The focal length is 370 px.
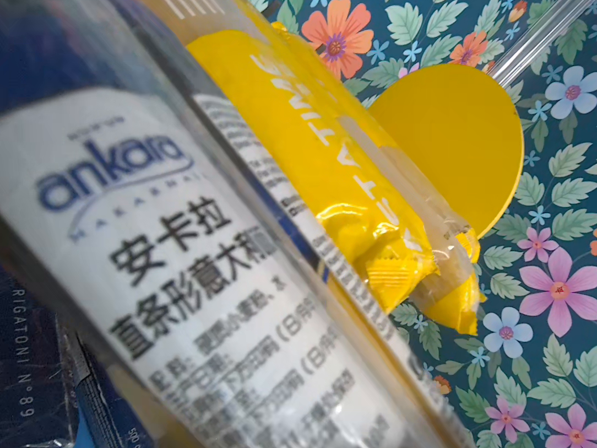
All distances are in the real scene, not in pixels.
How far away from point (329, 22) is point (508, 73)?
41.3 centimetres

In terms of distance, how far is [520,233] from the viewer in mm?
650

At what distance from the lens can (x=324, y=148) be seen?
0.164m

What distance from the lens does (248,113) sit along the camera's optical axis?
16.4 cm

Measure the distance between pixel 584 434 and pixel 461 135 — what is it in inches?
21.16

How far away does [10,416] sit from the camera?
0.233 m

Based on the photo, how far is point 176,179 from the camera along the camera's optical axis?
67mm

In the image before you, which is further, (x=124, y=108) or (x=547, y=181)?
(x=547, y=181)

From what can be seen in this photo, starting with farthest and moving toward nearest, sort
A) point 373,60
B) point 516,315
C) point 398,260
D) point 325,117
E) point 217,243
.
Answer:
point 516,315
point 373,60
point 325,117
point 398,260
point 217,243

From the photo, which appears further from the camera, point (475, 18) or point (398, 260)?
point (475, 18)

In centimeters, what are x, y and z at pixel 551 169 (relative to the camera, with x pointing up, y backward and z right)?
(9.1, -63.3, 46.1)

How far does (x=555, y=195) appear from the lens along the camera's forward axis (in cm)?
62.0

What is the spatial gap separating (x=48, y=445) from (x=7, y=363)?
2.28 inches

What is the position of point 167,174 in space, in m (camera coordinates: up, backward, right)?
(0.007, -0.066, -0.021)

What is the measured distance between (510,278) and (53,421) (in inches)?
27.15

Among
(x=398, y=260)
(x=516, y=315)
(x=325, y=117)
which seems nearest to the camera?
(x=398, y=260)

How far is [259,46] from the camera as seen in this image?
19.2 centimetres

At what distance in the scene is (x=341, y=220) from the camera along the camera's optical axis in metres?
0.153

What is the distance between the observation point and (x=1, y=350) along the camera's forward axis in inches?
10.04

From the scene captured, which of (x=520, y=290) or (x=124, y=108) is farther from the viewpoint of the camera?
(x=520, y=290)

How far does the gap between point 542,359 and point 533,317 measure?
0.070 meters

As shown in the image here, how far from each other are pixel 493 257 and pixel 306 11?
51.3 cm

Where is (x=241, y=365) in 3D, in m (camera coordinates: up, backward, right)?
(-0.022, -0.061, -0.009)
